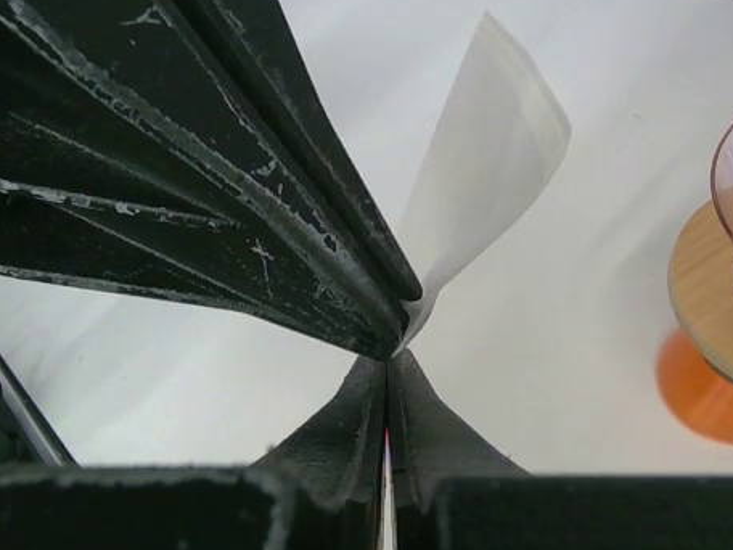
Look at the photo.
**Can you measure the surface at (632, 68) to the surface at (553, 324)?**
10.7 in

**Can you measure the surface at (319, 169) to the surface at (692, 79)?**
22.0 in

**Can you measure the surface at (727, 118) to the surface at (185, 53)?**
21.8 in

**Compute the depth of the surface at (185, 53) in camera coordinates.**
3.2 in

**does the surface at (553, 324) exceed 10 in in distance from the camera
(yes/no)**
Yes

